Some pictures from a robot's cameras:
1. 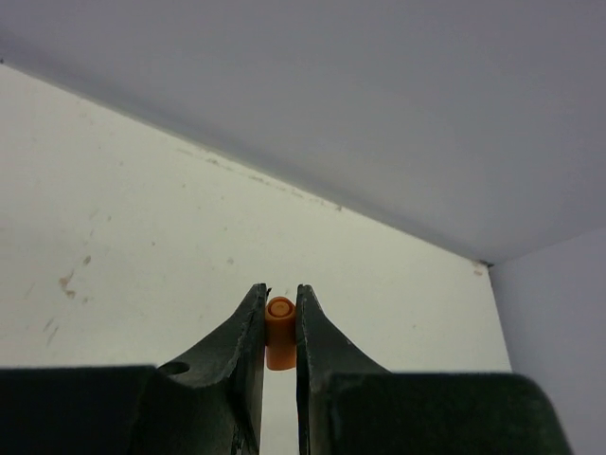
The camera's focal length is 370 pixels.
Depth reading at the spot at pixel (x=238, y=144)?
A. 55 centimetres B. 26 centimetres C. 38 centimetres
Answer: A.
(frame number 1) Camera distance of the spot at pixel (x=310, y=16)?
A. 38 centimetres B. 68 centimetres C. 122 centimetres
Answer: A.
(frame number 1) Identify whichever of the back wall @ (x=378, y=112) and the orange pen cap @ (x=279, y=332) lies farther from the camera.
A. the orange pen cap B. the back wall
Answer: B.
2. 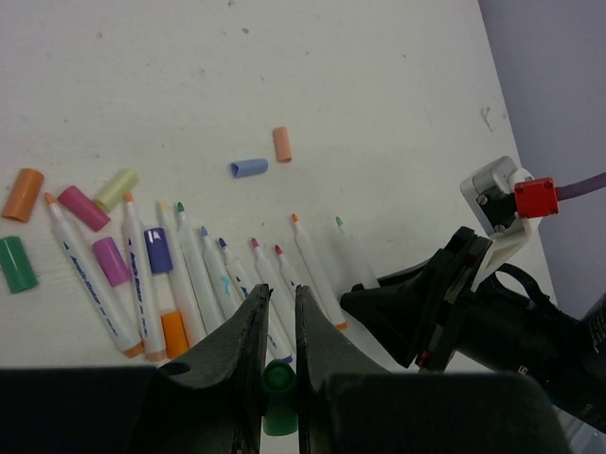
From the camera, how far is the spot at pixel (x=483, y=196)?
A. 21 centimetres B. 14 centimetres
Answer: A.
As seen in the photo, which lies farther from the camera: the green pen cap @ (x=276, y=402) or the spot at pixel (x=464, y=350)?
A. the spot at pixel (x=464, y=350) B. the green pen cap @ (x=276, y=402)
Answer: A.
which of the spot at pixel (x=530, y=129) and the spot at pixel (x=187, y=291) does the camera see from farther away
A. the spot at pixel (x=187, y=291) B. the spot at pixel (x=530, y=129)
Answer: B.
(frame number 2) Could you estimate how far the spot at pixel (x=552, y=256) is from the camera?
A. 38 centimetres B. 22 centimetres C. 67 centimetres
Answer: C.
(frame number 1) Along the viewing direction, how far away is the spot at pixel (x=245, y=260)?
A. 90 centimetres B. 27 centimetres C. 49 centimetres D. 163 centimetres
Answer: C.
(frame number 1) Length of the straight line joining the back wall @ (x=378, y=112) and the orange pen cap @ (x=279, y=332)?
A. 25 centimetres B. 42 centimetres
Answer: B.
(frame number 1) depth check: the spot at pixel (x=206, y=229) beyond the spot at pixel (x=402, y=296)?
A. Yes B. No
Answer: B.
